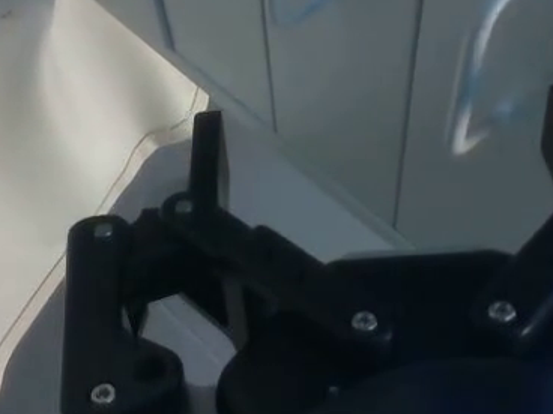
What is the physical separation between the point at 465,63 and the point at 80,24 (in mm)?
351

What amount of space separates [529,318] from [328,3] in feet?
0.696

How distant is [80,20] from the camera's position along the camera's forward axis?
0.545 meters

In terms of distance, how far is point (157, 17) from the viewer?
46.0 cm

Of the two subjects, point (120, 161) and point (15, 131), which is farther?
point (120, 161)

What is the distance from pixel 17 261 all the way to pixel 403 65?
0.420 metres

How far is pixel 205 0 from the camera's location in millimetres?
409

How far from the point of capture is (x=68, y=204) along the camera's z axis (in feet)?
2.156

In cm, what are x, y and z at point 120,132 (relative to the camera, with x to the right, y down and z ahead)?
(-11.0, -5.3, 64.8)

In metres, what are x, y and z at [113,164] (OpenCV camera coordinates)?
(-0.119, -0.031, 0.666)

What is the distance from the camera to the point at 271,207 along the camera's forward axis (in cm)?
136.0

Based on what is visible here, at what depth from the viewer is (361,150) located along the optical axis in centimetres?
38.8

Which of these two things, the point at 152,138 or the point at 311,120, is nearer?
the point at 311,120

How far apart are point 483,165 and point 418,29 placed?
5.5 centimetres

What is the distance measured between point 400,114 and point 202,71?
0.156 metres

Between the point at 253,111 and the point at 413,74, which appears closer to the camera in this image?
the point at 413,74

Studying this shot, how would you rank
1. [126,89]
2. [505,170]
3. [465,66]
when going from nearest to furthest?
[465,66] → [505,170] → [126,89]

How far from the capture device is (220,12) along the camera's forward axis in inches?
15.94

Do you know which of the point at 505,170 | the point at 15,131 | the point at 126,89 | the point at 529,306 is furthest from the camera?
the point at 126,89

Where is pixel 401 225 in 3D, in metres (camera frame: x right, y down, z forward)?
(0.056, 0.008, 0.406)

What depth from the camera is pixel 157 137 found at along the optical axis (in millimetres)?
680

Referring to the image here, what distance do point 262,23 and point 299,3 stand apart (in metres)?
0.039

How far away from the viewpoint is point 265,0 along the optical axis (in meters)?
0.365
